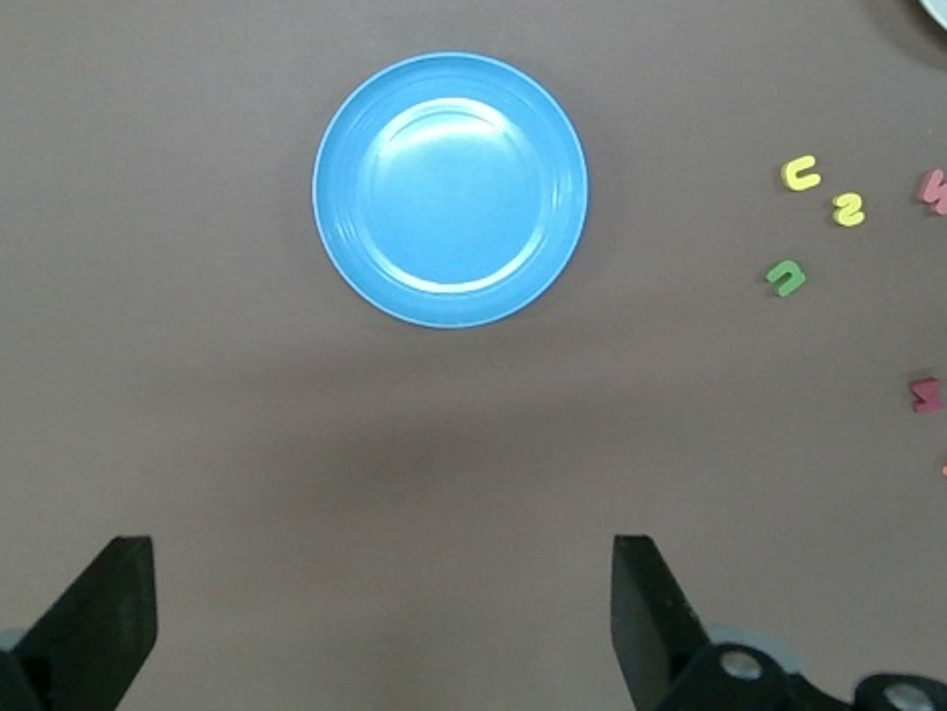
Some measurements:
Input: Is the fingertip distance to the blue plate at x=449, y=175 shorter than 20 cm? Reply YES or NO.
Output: NO
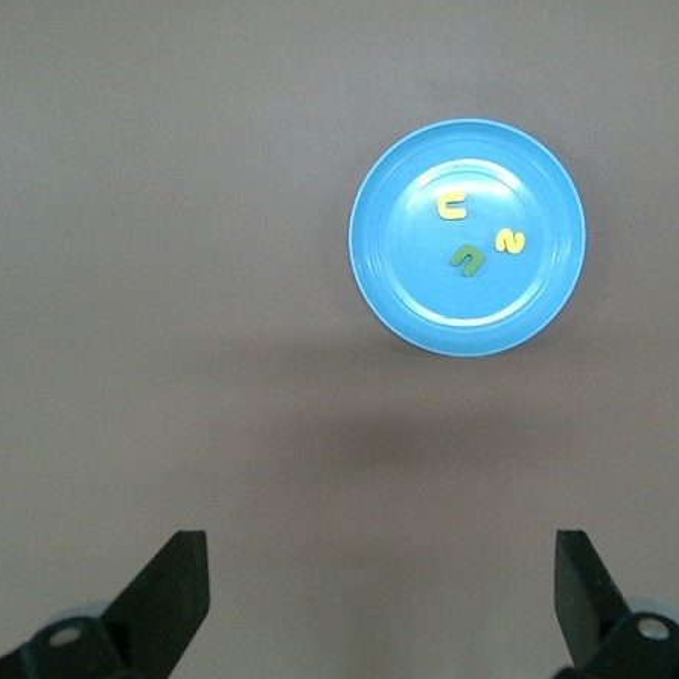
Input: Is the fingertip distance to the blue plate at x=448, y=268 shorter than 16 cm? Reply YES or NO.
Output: NO
